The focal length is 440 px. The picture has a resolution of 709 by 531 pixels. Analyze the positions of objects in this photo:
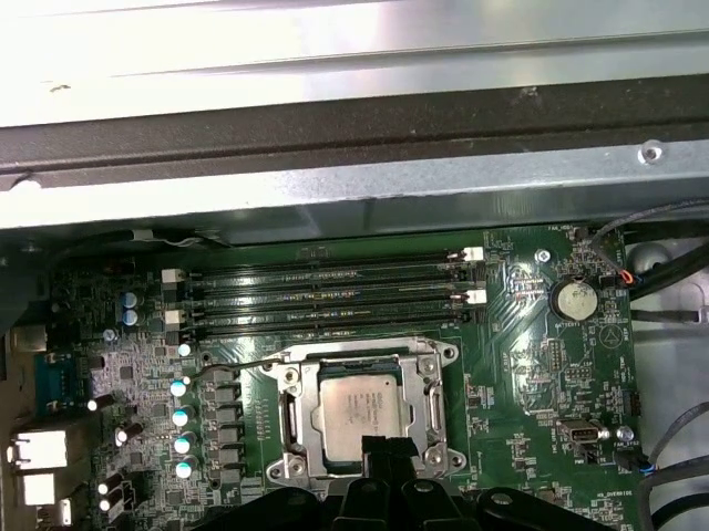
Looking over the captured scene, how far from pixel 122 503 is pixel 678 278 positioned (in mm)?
317

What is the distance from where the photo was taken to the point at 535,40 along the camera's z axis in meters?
0.253

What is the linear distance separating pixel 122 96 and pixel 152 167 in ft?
0.738

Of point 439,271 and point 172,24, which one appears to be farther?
point 172,24

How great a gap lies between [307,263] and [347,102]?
5.99 inches

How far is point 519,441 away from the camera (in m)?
0.225

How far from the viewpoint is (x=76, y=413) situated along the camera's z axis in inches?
8.65

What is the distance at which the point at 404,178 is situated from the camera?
80mm

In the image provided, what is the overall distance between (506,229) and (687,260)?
102 mm

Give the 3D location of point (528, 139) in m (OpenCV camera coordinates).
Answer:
(0.032, -0.024, 0.080)

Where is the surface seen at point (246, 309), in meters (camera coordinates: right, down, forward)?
(-0.056, 0.020, 0.227)

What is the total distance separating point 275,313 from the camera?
22.6 centimetres

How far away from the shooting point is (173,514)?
22.7 centimetres

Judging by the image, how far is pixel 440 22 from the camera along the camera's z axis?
0.836 ft

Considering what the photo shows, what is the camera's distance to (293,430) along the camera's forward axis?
223mm

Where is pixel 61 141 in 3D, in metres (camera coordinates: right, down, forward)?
(-0.054, -0.024, 0.079)

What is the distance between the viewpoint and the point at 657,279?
0.234 meters

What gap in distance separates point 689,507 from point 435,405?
0.475ft

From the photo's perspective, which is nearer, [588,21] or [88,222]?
[88,222]

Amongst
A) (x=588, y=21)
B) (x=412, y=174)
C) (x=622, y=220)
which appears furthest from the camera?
(x=588, y=21)

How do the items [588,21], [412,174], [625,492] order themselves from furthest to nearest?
[588,21] > [625,492] > [412,174]

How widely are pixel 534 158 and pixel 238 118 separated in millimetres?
54

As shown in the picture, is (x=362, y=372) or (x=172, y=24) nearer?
(x=362, y=372)
